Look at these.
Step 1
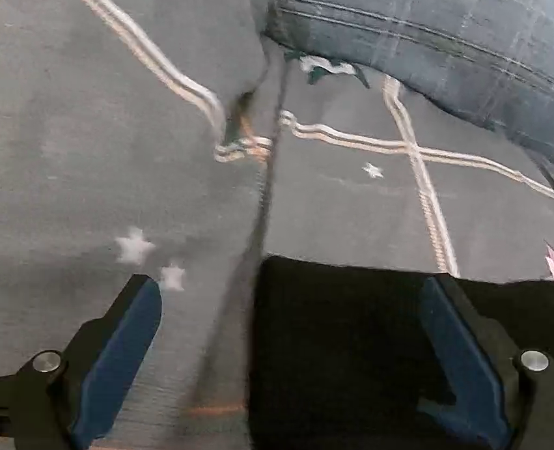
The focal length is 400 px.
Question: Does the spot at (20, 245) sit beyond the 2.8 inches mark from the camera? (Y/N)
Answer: Y

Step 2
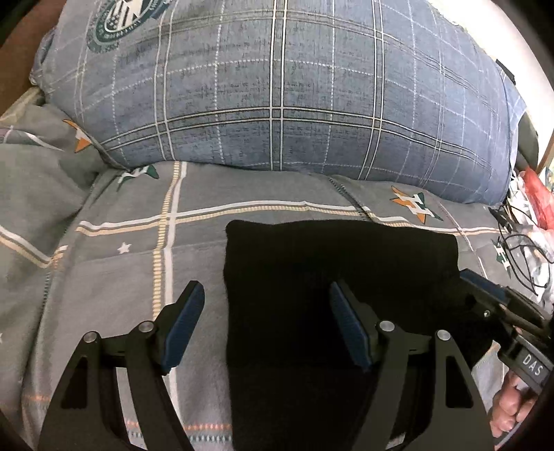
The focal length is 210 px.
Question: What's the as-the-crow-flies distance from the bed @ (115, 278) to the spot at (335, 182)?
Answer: 11.7 inches

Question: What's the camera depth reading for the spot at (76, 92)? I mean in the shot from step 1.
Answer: 5.9 inches

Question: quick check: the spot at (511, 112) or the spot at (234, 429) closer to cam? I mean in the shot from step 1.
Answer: the spot at (234, 429)

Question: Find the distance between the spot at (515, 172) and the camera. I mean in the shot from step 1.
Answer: 15.4 inches

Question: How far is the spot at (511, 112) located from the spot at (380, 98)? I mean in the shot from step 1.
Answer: 7.8 inches

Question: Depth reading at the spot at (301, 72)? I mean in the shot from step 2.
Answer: 8.9 inches

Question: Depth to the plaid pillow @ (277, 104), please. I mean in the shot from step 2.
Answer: 9.8 inches

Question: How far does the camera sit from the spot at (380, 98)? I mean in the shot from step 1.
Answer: 14.9 inches

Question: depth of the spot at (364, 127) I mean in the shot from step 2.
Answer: 10.7 inches

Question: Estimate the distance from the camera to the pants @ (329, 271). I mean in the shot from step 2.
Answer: 4.7 inches

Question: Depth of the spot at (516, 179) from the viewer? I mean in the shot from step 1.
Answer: 15.0 inches

